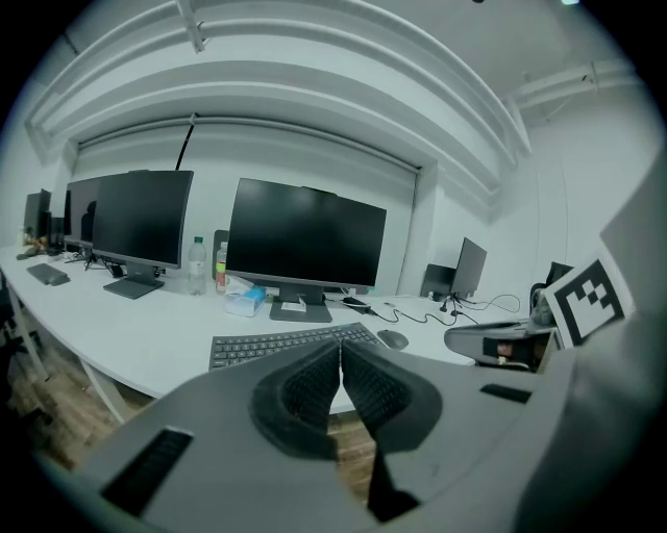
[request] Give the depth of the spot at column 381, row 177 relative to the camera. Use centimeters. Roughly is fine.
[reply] 106 cm
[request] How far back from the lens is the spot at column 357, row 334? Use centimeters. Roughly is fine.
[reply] 43 cm
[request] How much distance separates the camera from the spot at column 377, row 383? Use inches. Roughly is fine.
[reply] 3 in
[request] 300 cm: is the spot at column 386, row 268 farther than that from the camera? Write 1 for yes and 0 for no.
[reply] 0
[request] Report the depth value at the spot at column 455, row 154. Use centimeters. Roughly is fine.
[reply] 98 cm
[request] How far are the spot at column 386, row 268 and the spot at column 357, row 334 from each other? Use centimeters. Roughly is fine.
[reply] 84 cm
